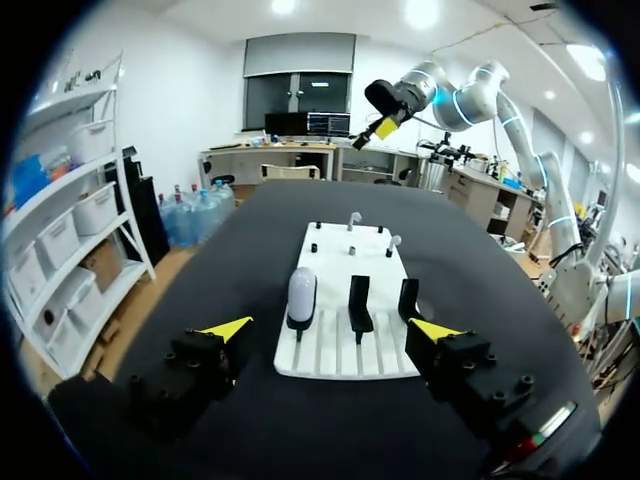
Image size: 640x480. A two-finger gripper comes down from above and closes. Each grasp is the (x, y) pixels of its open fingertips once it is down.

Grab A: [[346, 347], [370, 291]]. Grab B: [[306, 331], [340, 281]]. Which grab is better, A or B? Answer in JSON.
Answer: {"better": "A", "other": "misses"}

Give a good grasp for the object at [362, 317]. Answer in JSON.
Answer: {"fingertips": [[338, 314], [376, 315]]}

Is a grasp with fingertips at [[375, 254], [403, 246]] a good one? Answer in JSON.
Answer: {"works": true}

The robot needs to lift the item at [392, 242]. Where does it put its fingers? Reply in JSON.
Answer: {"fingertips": [[380, 254], [401, 248]]}

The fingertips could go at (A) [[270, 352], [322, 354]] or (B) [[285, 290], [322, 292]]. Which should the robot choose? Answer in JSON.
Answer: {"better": "B", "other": "misses"}

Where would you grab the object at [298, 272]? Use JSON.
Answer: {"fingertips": [[279, 304], [325, 308]]}

